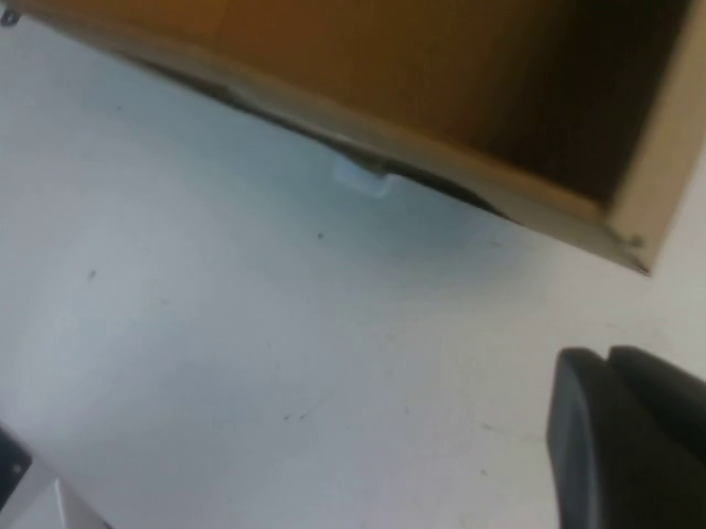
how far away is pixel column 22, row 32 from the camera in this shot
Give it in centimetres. 67.6 centimetres, roughly.
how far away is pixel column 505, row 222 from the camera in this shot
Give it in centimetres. Estimated at 41.7 centimetres.
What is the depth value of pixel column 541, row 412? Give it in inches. Approximately 14.6 inches.
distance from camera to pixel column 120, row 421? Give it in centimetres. Roughly 47.4 centimetres from the viewpoint.
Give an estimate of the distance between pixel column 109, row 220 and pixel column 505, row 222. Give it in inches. About 12.5 inches.
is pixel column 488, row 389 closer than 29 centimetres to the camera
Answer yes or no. no
